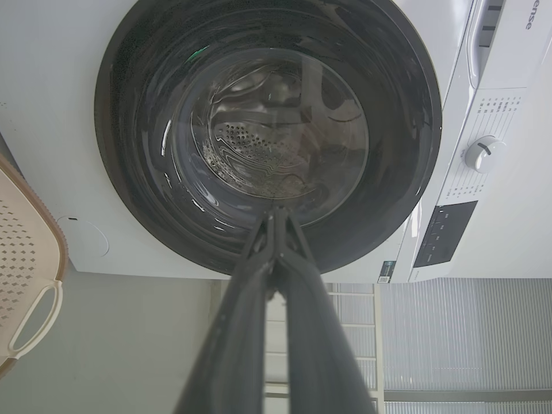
Q: distance camera the surface at x=327, y=99
Measure in centimeters. Roughly is fine.
A: 42 cm
Q: Could you estimate how far the surface at x=463, y=198 is from the camera in centimeters? Roughly is fine.
A: 49 cm
Q: Estimate the distance from the camera to the surface at x=355, y=29. Measure in centimeters. Roughly is fine.
A: 32 cm
Q: Work out which of the surface at x=226, y=107 and the surface at x=85, y=372 is closer to the camera.
A: the surface at x=226, y=107
Q: the surface at x=367, y=174 or the surface at x=217, y=164 nearer to camera
A: the surface at x=367, y=174
Q: How far is the surface at x=355, y=29 located from the surface at x=217, y=164 in centimeters? Roughly is fine.
A: 32 cm
Q: The surface at x=367, y=174 and the surface at x=226, y=107: distance in centimeters? Roughly is fine.
A: 25 cm
